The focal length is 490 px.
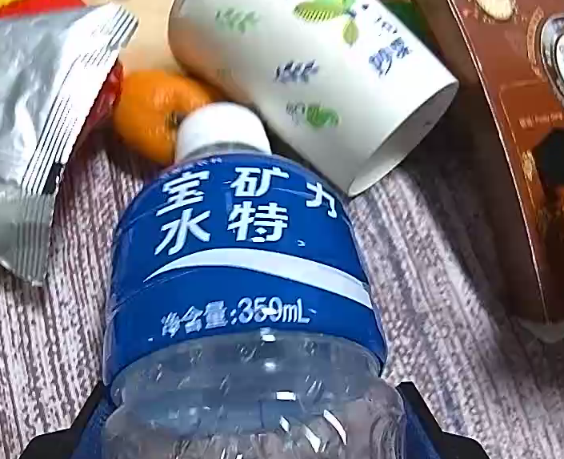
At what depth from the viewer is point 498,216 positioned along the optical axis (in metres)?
0.165

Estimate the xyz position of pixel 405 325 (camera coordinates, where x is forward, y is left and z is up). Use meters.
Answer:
(0.155, -0.040, -0.031)

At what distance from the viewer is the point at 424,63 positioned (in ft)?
0.493

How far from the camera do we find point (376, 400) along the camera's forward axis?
8.6 cm

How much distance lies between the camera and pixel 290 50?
0.479ft

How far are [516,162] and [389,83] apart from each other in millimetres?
51

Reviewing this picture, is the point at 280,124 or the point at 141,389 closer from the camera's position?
the point at 141,389

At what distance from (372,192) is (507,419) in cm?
9.3

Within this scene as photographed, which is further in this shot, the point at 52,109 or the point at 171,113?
the point at 171,113

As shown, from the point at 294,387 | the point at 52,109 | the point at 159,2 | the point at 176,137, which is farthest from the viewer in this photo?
the point at 159,2

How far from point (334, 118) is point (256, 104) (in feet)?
0.090

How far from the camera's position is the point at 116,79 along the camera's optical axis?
0.152 m

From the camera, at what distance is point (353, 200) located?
6.90 inches

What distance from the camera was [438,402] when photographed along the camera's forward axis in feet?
0.471

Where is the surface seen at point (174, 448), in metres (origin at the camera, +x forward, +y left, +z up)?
(0.073, 0.017, -0.036)

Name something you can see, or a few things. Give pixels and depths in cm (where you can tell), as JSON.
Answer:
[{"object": "round table", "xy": [10, 356], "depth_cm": 13.3}, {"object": "clear water bottle", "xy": [258, 261]}, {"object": "tipped paper cup", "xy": [307, 53], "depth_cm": 14.6}]

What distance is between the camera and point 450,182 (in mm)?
185

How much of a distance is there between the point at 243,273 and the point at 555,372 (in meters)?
0.129
